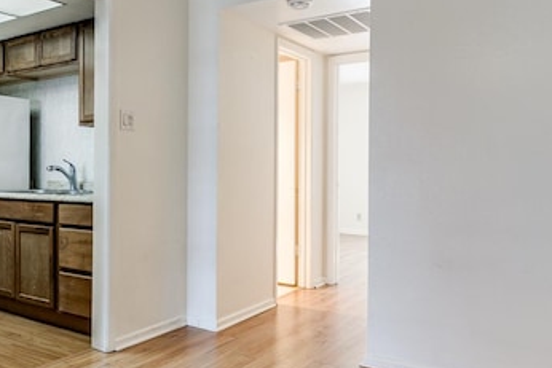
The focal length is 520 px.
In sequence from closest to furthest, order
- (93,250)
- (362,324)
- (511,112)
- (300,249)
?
(511,112), (93,250), (362,324), (300,249)

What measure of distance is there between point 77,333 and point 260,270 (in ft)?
4.61

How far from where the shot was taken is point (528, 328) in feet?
8.37

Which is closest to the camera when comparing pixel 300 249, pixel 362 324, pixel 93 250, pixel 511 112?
pixel 511 112

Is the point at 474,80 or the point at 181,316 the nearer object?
the point at 474,80

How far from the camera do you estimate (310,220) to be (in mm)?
4777

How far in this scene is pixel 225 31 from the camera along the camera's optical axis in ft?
11.4

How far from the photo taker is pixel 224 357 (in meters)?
3.01

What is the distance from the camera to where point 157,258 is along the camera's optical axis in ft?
11.0

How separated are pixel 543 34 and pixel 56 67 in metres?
3.42

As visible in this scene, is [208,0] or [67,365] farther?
[208,0]

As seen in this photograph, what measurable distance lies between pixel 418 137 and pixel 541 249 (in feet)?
2.47

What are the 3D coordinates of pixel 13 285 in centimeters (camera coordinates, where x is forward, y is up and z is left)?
(366, -75, 192)

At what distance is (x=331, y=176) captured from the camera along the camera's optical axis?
4.92 m

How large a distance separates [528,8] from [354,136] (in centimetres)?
649

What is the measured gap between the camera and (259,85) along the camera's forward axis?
389 cm

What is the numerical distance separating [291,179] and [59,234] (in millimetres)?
2140

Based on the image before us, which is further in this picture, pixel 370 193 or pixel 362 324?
pixel 362 324

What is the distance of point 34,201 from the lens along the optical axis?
3504mm

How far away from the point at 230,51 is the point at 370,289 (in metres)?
1.81

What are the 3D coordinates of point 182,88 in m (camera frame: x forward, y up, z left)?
(3.51, 0.66, 0.65)

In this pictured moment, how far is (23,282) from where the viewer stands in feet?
11.8

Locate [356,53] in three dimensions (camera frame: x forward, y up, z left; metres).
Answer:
(4.79, 1.20, -0.72)
